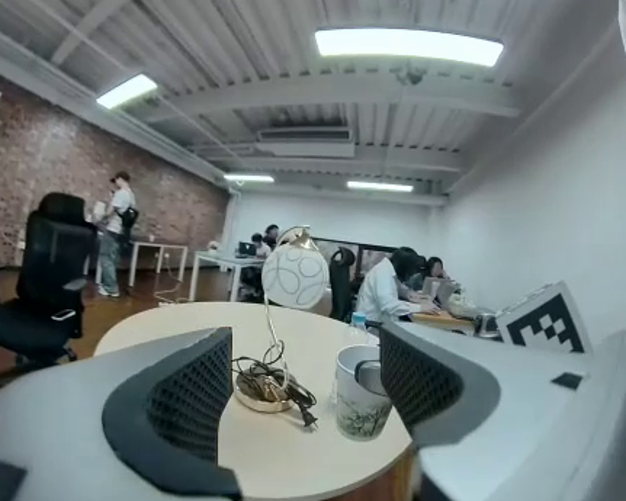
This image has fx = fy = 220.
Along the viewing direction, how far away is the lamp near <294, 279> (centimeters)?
roughly 39 centimetres
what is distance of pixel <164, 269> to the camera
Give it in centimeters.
roughly 458 centimetres
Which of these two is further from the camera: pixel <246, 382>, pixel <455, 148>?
pixel <455, 148>
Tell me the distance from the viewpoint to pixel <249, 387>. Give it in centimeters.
roughly 47 centimetres
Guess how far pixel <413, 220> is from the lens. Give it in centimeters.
roughly 510 centimetres
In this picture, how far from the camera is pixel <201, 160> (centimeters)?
roughly 433 centimetres
